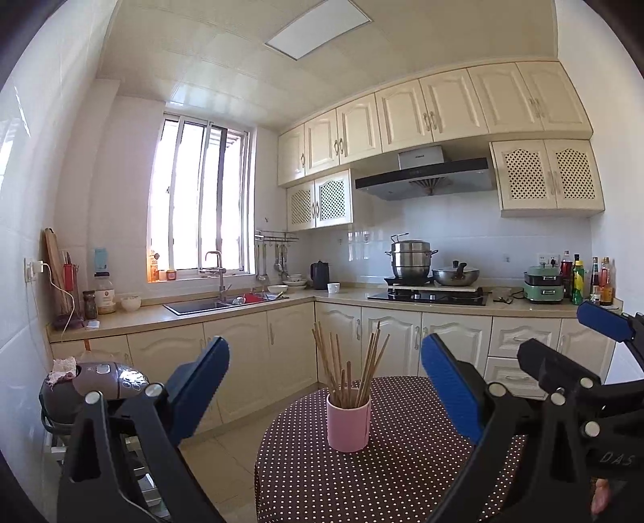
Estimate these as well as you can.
I need to know if point (168, 132) is closer than 2.7 m to the camera.
Yes
What distance separates the wok located at (457, 276) from the table located at (402, 474), in m? Roughly is fine.
1.2 m
What's the camera depth reading for the table located at (402, 474), in m? Roughly is fine.
0.3 m
which is deeper the cup located at (349, 422) or point (234, 156)
Point (234, 156)
How much extra distance from the camera does the wok located at (457, 276) have compared with the counter located at (160, 316), in m? Roughly is fine.
0.2 m
